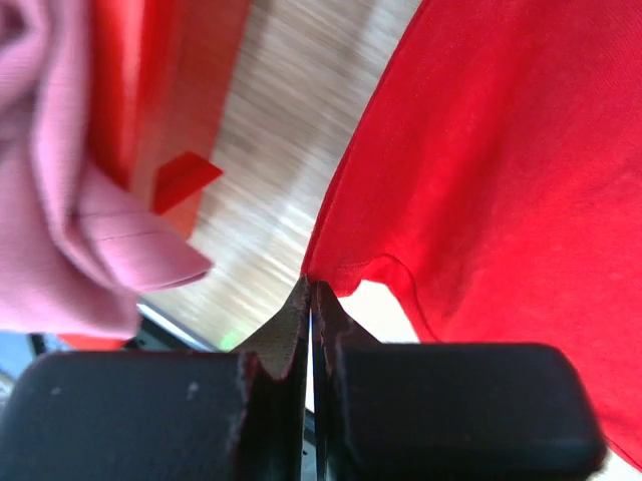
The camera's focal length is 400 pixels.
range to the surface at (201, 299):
25 cm
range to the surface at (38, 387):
3 cm
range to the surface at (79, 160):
9 cm
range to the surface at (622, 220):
13 cm
